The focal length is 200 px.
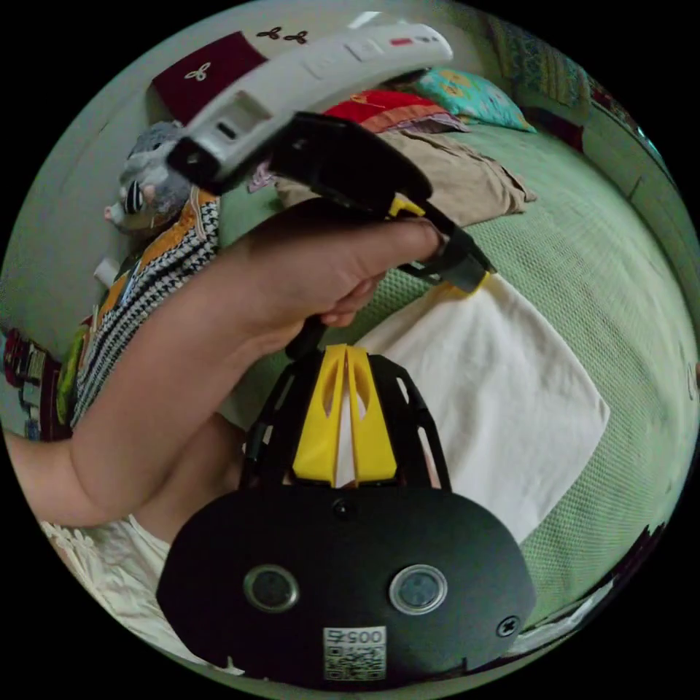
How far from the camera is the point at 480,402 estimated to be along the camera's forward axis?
0.179 m

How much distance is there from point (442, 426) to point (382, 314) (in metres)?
0.139

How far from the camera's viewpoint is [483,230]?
0.227 meters

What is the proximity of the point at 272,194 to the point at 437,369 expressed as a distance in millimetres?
504

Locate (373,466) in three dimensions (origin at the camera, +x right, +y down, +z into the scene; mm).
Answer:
(7, 37, 61)

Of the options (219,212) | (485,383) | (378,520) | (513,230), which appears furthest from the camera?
(219,212)

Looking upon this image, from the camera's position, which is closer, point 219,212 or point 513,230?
point 513,230

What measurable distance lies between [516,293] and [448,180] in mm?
210

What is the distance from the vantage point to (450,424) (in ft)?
0.594

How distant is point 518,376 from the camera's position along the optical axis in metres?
0.174

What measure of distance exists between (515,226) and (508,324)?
0.183 metres

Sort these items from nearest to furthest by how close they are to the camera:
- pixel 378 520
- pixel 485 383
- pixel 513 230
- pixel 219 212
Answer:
pixel 378 520 → pixel 485 383 → pixel 513 230 → pixel 219 212

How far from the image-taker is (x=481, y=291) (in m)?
0.206

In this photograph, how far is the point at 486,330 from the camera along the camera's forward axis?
0.195 meters

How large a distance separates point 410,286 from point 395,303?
3.0cm

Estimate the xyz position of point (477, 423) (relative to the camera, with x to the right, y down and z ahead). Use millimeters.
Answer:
(125, 69, 174)

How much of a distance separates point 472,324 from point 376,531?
0.220 meters

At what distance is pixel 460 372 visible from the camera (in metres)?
0.193

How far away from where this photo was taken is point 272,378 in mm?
268

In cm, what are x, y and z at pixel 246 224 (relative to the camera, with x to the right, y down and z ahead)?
(-23.4, -28.7, 36.4)

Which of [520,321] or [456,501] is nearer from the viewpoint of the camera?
[456,501]

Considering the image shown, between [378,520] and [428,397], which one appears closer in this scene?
[378,520]

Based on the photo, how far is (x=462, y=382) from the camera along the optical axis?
189mm
